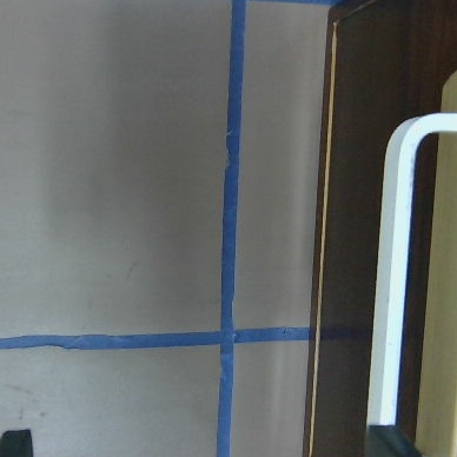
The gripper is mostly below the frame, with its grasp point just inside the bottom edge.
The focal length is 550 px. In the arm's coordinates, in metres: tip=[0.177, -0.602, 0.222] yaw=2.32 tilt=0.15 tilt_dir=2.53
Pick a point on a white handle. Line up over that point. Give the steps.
White handle: pixel (395, 278)
Going straight down, the gripper lands at: (125, 299)
Gap right in the image ≈ 0.106 m
Gap up in the image ≈ 0.034 m
Image right, in the arm's axes = (cos(yaw), sin(yaw)) = (cos(2.32), sin(2.32)) = (-0.681, 0.732)
Image up, in the arm's axes = (-sin(yaw), cos(yaw)) = (-0.732, -0.681)
Move = gap right × image right + gap up × image up = 0.106 × (-0.681, 0.732) + 0.034 × (-0.732, -0.681) = (-0.097, 0.054) m
Goal = tip + move = (0.177, -0.602) + (-0.097, 0.054) = (0.080, -0.548) m
Length of the move = √((-0.097)² + 0.054²) = 0.111 m
Lined up before moving (within 0.02 m)? 0.111 ≥ 0.02, so no
